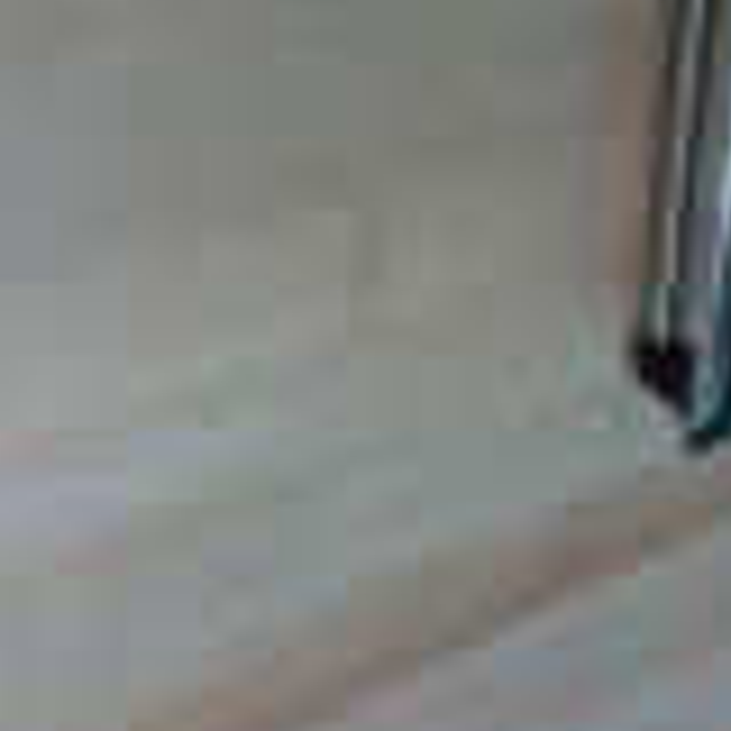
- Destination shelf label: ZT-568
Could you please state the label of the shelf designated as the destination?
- The destination shelf label is ZT-568.
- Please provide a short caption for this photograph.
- Blurry wood-grain surface with dark-edged object
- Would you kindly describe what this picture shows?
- The picture shows a blurry close-up of a pale surface with diagonal wood grain, with part of a shiny, dark-edged object visible at the right.
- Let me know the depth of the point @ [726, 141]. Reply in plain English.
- Roughly 40.1 cm from the viewpoint.
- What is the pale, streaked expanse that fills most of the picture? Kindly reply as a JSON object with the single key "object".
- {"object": "wood-grain surface"}
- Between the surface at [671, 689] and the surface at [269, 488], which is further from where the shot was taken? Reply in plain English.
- The surface at [671, 689] lies farther out.
